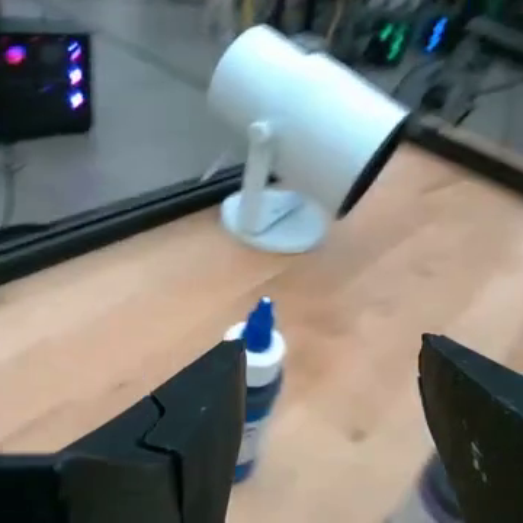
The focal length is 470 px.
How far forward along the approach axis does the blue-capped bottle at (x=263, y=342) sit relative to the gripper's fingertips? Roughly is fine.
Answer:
86 millimeters.
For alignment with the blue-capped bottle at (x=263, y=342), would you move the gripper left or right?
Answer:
Left.
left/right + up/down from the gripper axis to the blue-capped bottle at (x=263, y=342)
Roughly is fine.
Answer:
20 millimeters left / 46 millimeters down.
